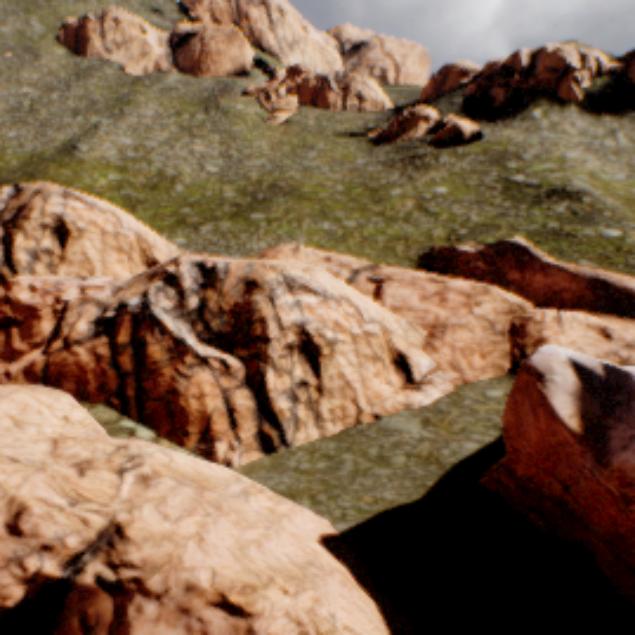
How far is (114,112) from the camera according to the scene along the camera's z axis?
7980 cm

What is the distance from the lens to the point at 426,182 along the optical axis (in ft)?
208

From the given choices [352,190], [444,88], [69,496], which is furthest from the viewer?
[444,88]

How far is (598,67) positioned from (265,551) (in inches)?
2751

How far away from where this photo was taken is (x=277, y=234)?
52.2 meters

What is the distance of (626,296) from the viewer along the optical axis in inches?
1496

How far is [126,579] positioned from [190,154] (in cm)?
5916

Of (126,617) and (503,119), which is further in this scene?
(503,119)

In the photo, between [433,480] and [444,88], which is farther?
[444,88]

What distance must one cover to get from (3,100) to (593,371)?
76.8 m

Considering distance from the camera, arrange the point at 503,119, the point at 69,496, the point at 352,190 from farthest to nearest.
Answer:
the point at 503,119 > the point at 352,190 > the point at 69,496

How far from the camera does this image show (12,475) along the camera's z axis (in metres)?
19.2

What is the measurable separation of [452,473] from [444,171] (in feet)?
142

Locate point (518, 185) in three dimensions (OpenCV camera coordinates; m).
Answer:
(14.51, -9.24, 60.81)

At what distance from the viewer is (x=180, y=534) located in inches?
719

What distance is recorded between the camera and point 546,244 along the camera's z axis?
165 ft

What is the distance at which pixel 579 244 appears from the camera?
49671mm

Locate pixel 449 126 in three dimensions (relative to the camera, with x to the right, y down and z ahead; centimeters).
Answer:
(1078, -1563, 7013)

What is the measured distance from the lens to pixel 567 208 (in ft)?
181

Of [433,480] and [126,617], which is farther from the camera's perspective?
[433,480]

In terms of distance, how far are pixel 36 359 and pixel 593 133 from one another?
185 feet

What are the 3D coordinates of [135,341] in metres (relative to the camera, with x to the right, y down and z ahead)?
(-7.02, 0.97, 28.50)

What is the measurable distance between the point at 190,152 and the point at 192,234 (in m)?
22.1
